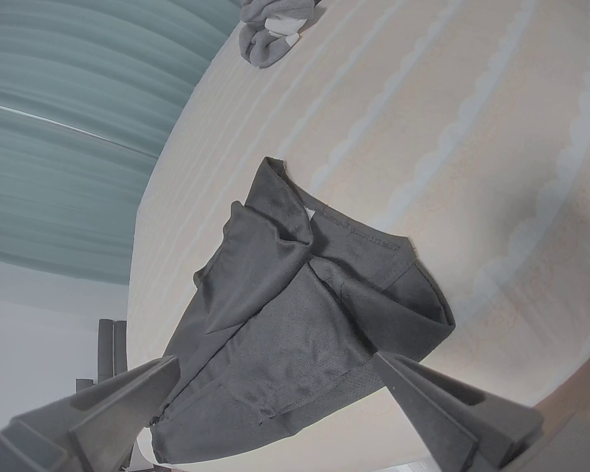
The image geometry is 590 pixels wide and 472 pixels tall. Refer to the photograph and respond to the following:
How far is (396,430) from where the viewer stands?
9.8cm

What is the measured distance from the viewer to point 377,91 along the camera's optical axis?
0.577 ft

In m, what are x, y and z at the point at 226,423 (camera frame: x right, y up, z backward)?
(-0.071, -0.208, -0.178)

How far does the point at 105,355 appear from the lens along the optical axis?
1.382m

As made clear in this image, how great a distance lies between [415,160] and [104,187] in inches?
80.48

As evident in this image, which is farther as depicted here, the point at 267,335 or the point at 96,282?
the point at 96,282

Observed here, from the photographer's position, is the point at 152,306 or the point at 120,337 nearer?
the point at 152,306

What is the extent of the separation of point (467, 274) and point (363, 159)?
117 millimetres

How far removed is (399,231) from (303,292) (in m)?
0.085

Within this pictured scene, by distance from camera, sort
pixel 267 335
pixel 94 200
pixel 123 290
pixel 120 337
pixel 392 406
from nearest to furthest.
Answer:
1. pixel 392 406
2. pixel 267 335
3. pixel 94 200
4. pixel 120 337
5. pixel 123 290

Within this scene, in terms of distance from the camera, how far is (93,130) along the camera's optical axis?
1022mm

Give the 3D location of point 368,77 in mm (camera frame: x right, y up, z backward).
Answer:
(77, 159, -186)

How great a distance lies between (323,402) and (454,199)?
16.1cm

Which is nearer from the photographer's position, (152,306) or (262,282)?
(262,282)

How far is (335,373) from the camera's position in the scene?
0.410 feet

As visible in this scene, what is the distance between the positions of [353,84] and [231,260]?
24.3 cm

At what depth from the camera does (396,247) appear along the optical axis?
5.33 inches

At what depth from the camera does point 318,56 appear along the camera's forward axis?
25.3cm

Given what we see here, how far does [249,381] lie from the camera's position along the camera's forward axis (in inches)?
6.61

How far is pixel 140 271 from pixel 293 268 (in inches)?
33.54

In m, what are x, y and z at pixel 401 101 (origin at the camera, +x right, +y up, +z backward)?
(0.092, 0.114, -0.158)

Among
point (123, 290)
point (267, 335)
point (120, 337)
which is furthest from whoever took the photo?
point (123, 290)

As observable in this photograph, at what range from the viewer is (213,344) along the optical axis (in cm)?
23.3
